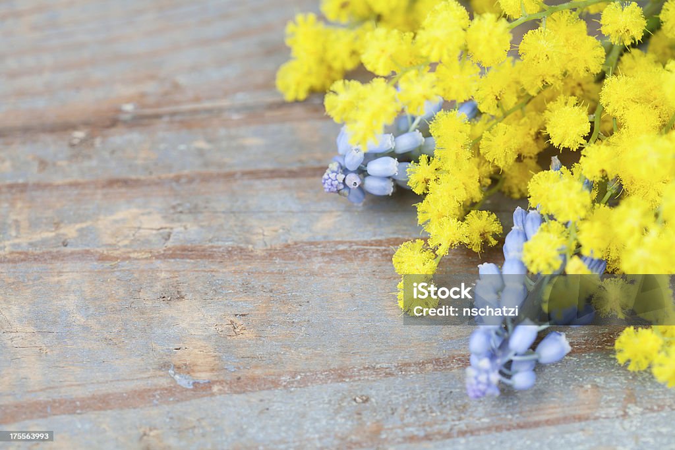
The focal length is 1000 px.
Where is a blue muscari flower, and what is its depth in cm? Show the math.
Location: (500, 338)
Edge pixels: (498, 394), (517, 207)
Apparent size = √((517 − 498)² + (394 − 207)²) = 188 px
True size ≈ 4.4 cm
Depth = focal length × true size / apparent size = 1000 × 4.4 / 188 = 23.4 cm
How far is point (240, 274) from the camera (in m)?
0.28
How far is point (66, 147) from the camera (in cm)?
32.3
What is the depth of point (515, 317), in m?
0.24
